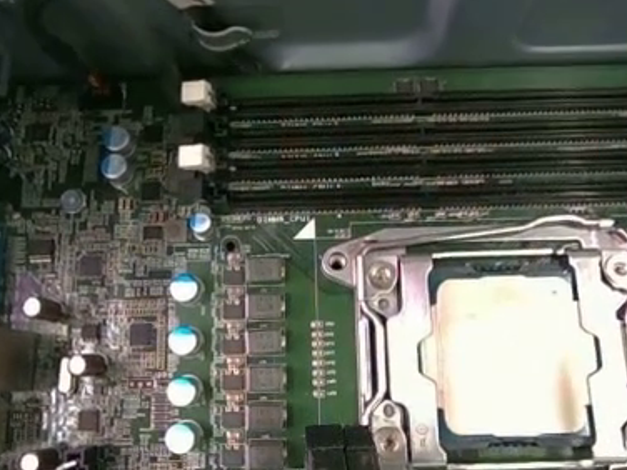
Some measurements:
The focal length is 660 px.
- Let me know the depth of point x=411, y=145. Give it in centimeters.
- 20.6 centimeters.
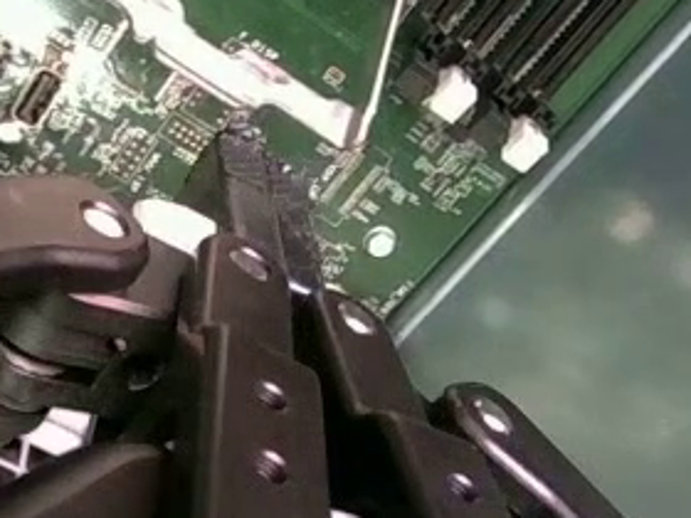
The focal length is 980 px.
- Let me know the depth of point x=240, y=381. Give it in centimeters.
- 9.3 centimeters.
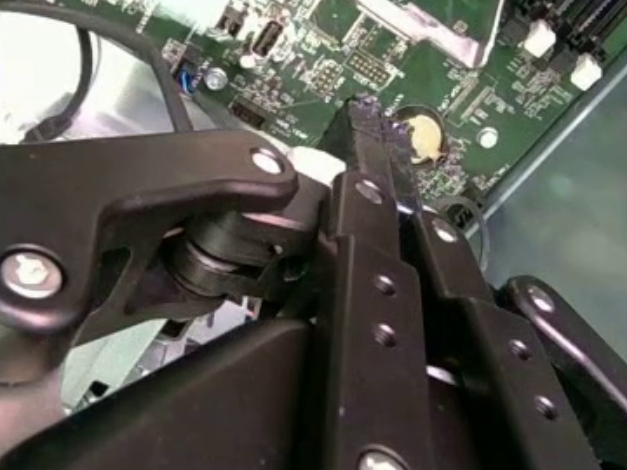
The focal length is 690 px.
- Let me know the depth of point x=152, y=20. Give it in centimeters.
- 22.9 centimeters.
